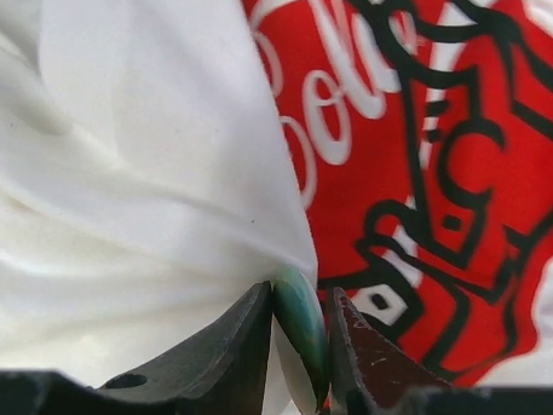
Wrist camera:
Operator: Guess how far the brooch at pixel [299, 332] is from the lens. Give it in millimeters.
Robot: 125
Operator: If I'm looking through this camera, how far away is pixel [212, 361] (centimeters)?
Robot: 8.6
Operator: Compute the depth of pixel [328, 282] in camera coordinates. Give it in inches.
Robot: 7.4
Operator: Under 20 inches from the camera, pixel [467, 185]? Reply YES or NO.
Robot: YES
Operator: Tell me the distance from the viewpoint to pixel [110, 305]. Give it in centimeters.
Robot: 15.7
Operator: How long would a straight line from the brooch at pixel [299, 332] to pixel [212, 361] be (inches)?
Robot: 1.7
